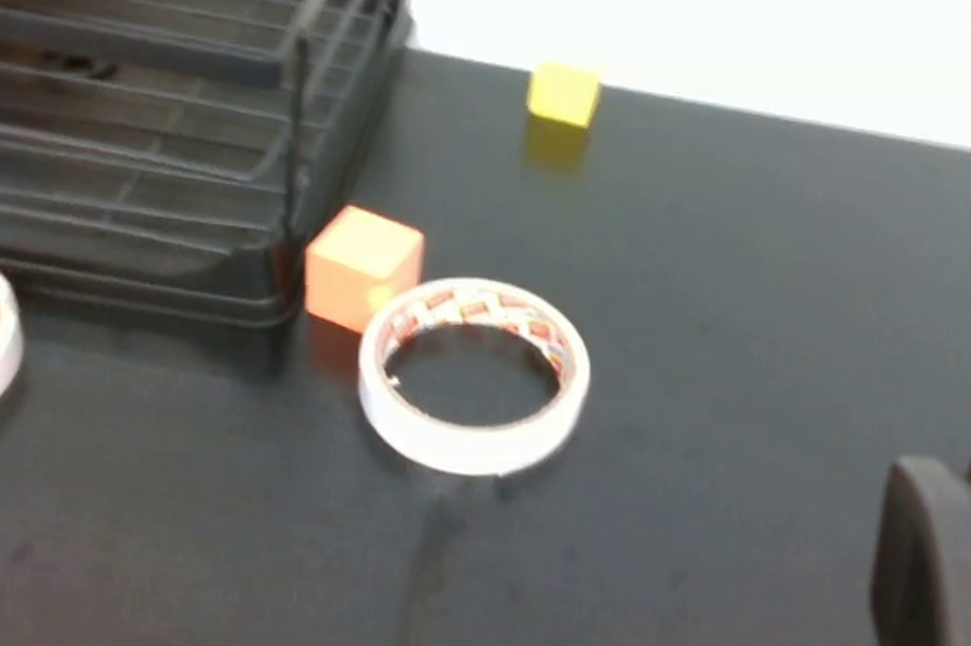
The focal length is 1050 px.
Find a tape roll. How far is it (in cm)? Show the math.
Position in the image: (511, 447)
Edges: (361, 371), (590, 382)
Size in pixels = sqrt((590 - 361)**2 + (382 - 371)**2) = 229 px
True size ~ 9.4 cm
Depth = focal length * true size / size in pixels = 1050 * 9.4 / 229 = 43.1 cm
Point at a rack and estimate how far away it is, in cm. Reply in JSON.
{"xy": [151, 181], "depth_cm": 50.0}
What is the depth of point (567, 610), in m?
0.377
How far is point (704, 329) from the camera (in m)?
0.505
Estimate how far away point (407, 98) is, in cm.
61.5
